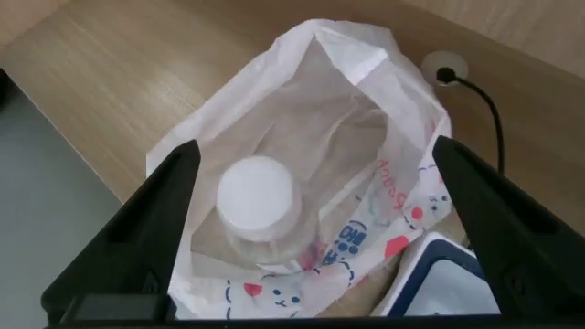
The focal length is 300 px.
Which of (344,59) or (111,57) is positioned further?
(111,57)

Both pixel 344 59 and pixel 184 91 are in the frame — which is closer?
pixel 344 59

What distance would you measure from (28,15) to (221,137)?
1.427 feet

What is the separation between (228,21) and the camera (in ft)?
1.475

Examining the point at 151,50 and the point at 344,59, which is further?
the point at 151,50

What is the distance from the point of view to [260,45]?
421mm

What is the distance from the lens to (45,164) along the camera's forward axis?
1.139 meters

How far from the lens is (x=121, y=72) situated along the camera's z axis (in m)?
0.415

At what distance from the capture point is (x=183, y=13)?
0.466 m

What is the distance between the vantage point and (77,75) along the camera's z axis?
1.382 feet

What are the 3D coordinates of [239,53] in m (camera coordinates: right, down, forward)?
(-0.072, -0.155, 0.416)

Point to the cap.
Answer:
[259,206]

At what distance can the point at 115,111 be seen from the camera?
38.5 centimetres

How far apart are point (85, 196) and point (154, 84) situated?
2.987ft

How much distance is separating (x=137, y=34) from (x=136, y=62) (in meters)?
0.061

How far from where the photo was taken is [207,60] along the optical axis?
1.355ft

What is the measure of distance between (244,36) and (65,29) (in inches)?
11.51

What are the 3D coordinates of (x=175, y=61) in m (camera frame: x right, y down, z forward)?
(-0.163, -0.144, 0.416)
